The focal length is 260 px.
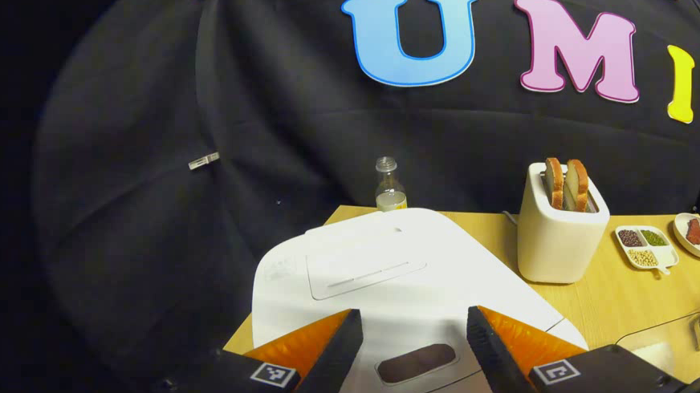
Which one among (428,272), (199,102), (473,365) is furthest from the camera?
(199,102)

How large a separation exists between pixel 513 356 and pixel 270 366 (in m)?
0.098

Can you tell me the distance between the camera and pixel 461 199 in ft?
2.038

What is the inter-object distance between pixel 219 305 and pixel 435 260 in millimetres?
853

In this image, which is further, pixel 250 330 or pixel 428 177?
pixel 428 177

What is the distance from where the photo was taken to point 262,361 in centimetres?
7.9

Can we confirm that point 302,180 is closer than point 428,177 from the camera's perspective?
No

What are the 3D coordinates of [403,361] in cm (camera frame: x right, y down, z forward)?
(2.8, 12.5, 13.5)

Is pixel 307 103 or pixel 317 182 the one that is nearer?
pixel 307 103

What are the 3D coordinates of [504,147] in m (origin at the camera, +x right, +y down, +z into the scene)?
(0.357, -0.133, 0.513)

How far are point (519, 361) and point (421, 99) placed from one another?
578 millimetres

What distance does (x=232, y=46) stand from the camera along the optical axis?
60.1 centimetres

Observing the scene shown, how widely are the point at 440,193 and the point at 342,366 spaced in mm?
591

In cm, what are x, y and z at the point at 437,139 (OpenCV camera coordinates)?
(20.3, -15.5, 56.5)

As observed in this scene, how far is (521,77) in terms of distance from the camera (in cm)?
41.8

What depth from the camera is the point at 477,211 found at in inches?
24.48

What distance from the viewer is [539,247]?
0.307 m

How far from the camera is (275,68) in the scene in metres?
0.605

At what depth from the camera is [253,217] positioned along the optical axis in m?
0.868

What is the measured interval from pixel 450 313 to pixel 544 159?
541 mm

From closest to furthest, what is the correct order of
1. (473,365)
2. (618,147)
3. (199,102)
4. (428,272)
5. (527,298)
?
(473,365), (527,298), (428,272), (618,147), (199,102)

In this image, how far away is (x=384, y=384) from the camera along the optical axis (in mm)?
122

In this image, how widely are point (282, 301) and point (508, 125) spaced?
58.0 centimetres
